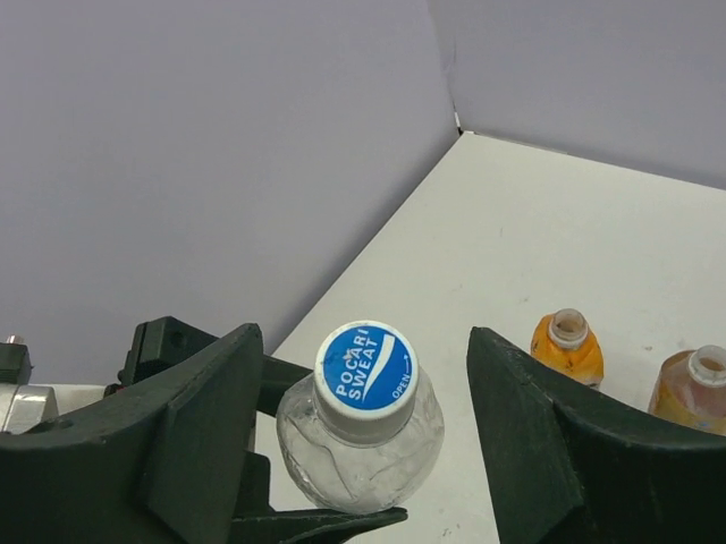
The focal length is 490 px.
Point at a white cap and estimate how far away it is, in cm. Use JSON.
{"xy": [364, 371], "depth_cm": 13.2}
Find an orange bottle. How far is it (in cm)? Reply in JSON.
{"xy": [565, 348], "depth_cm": 41.8}
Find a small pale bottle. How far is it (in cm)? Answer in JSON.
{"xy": [702, 390], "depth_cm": 39.6}
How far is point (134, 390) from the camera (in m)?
0.093
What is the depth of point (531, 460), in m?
0.091
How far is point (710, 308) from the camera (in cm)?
59.2
